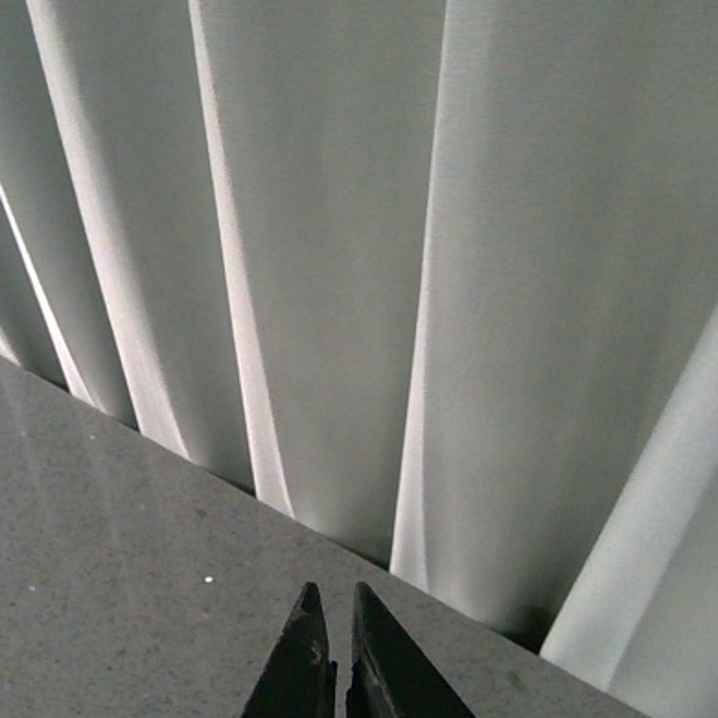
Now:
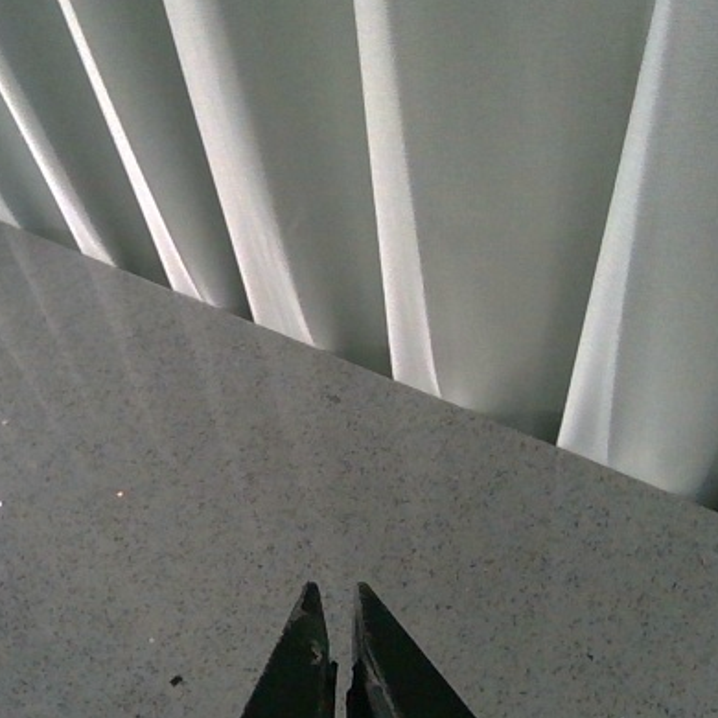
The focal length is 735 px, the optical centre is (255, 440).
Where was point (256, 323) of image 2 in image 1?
[142, 433]
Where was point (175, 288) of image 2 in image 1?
[73, 393]
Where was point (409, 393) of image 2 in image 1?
[268, 512]
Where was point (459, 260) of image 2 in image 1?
[303, 406]
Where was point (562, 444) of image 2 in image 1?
[393, 571]
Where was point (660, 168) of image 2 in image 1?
[436, 363]
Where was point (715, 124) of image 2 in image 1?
[471, 337]
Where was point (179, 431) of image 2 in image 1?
[55, 532]
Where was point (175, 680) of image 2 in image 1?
out of view
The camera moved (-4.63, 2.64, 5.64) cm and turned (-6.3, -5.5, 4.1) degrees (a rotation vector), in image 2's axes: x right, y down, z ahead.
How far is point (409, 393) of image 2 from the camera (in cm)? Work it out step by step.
In image 1: (268, 512)
Lens distortion: small
Corrected for the turn = (268, 512) rotated by (6.3, 5.5, -4.1) degrees = (341, 428)
Disparity in x = 341 − 409 = -68 px
Pixels from centre = 341 − 255 = 86 px
Depth = (focal length × move right − pixels from centre × move ahead) / disparity = (735 × (-4.63) − 86 × 5.64) / (-68) = (-3403.05 − 485.04) / (-68) = -3888.09 / (-68) = 57.2 cm
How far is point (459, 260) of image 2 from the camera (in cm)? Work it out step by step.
In image 1: (303, 406)
Lens distortion: small
Corrected for the turn = (303, 406) rotated by (6.3, 5.5, -4.1) degrees = (370, 317)
Disparity in x = 370 − 459 = -89 px
Pixels from centre = 370 − 255 = 115 px
Depth = (focal length × move right − pixels from centre × move ahead) / disparity = (735 × (-4.63) − 115 × 5.64) / (-89) = (-3403.05 − 648.6) / (-89) = -4051.65 / (-89) = 45.5 cm
